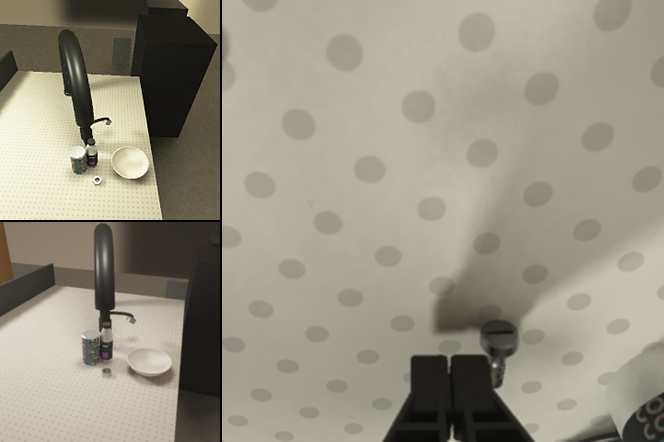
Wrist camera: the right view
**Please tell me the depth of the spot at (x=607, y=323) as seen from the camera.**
The camera's distance to the spot at (x=607, y=323) comes out to 14.5 centimeters.

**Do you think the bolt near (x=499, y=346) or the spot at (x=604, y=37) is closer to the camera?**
In this photo, of the bolt near (x=499, y=346) and the spot at (x=604, y=37), the one closer to the camera is the spot at (x=604, y=37).

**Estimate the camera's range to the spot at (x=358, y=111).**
Relative to the camera, the spot at (x=358, y=111) sits at a depth of 9.8 centimeters.

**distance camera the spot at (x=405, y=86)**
The range from the camera to the spot at (x=405, y=86) is 9.6 centimeters.

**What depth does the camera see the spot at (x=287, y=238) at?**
The spot at (x=287, y=238) lies at roughly 11.5 centimeters from the camera.

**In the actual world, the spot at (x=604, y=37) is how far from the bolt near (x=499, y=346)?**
The spot at (x=604, y=37) and the bolt near (x=499, y=346) sit about 8.2 centimeters from each other.

